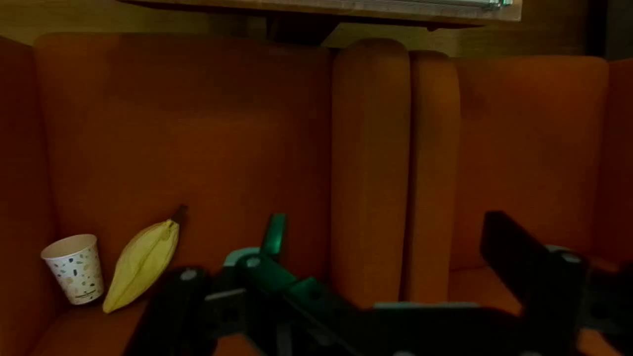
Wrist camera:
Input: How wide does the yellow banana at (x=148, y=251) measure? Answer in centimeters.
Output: 8.8
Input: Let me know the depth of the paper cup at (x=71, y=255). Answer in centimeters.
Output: 66.7
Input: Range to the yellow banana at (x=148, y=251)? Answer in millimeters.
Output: 720
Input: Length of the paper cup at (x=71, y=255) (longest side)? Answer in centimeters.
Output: 13.2
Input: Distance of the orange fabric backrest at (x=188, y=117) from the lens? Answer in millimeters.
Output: 726
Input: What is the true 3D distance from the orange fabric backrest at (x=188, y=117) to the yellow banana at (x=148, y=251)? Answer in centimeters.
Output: 27.7
